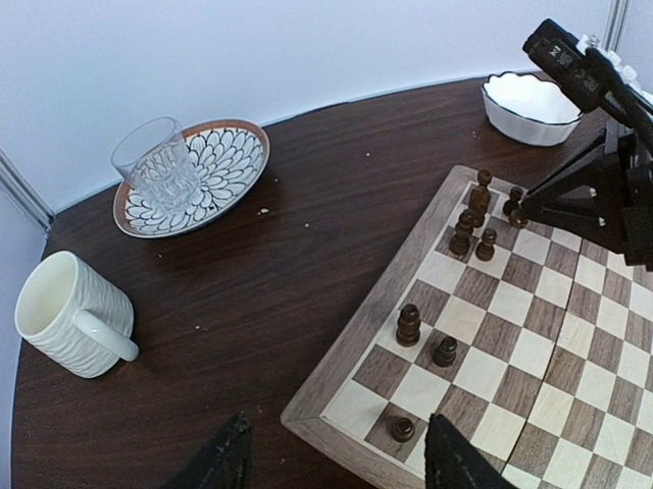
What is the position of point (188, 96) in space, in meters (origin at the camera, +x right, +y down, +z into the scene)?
(-0.209, -0.223, 0.420)

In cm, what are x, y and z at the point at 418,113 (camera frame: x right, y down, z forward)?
(11.3, -19.4, 43.7)

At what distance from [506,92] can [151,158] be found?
457 mm

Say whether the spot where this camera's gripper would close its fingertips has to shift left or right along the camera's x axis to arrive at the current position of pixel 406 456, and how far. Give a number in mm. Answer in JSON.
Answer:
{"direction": "right", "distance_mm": 42}

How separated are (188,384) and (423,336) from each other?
0.635ft

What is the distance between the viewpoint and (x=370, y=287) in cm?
28.8

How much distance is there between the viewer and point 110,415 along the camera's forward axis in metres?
0.242

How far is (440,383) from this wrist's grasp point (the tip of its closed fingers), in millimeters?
138

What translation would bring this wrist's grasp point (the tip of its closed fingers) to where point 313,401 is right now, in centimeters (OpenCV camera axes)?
(-1.6, 4.5, 12.1)

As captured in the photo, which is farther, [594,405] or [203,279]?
[203,279]

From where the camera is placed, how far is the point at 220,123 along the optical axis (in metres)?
0.425

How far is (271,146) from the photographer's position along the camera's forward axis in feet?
1.420

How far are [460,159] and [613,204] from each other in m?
0.236

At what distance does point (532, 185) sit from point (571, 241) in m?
0.101

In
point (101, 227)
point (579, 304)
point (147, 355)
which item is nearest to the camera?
point (579, 304)

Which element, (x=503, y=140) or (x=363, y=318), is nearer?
(x=363, y=318)

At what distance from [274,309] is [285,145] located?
0.236m

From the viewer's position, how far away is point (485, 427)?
0.609ft

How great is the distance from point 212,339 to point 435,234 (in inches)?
8.28

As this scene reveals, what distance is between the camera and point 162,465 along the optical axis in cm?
21.4

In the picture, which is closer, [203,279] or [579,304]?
[579,304]

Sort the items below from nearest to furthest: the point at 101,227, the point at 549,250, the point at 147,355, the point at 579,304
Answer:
the point at 579,304, the point at 549,250, the point at 147,355, the point at 101,227

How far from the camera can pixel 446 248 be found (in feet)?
0.891

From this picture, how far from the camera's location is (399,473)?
0.178 metres

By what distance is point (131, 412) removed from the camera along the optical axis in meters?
0.243

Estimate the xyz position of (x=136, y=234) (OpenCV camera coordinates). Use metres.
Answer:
(-0.210, -0.021, 0.319)

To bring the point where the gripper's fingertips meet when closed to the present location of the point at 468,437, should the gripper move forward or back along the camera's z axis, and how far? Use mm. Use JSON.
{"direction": "forward", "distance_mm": 91}
